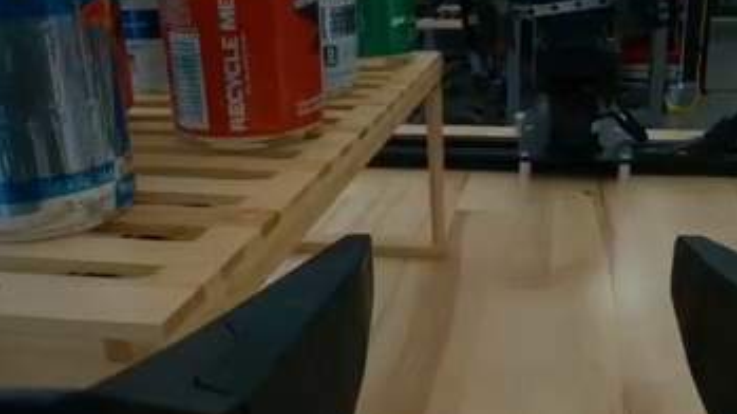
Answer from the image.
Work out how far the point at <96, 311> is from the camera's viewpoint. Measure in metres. I'd say 0.177 metres.
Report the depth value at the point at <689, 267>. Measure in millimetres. The depth is 96 millimetres.
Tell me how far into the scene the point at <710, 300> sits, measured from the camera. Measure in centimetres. Maybe 8.9 centimetres.
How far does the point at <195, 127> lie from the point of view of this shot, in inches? Somewhere near 11.5 inches.
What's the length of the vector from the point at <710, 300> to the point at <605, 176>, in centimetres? My estimate is 67.2 centimetres.
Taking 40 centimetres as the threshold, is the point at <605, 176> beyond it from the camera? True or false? True.
